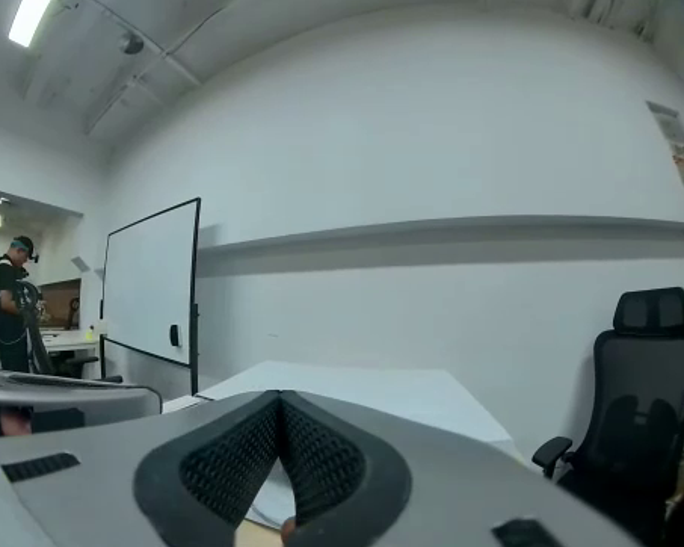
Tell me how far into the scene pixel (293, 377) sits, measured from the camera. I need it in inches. About 17.0 in.
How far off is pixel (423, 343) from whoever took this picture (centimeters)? About 97.6 cm from the camera.
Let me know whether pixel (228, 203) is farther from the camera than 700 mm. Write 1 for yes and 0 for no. 1
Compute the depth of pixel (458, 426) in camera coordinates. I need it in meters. The camera is 0.239 m from pixel (458, 426).
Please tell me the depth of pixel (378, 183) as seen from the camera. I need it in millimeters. It's roughly 978 mm from the lens.
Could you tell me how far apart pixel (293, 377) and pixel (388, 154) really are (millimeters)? 972 mm
